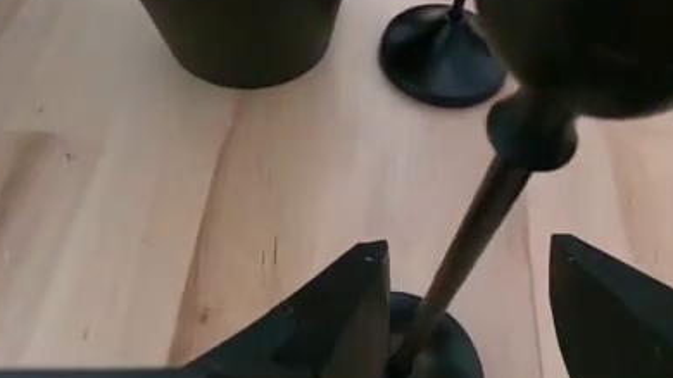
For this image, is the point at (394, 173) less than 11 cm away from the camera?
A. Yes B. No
B.
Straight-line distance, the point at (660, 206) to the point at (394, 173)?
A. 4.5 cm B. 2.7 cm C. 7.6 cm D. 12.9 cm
D.
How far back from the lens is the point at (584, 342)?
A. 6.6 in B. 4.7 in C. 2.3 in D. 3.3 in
D.
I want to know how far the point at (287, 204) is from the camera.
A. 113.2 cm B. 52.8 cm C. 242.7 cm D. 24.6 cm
D.
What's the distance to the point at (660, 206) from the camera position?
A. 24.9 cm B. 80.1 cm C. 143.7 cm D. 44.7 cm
A.
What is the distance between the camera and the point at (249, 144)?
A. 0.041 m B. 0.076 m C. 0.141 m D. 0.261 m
D.
